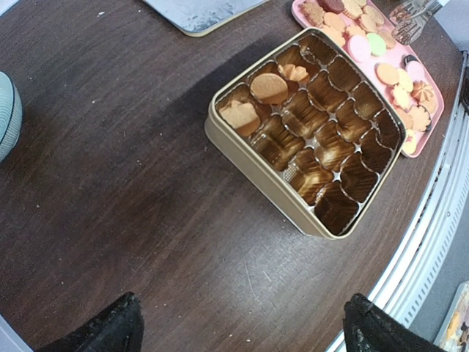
Question: After a 10cm push forward along its pointing axis, is the end effector still shy of the tray at (330, 121)?
A) No B) Yes
Answer: B

Question: State the lateral offset of the tray at (330, 121) with respect to the gripper tips.
A) left by 8.9cm B) right by 8.9cm
Answer: B

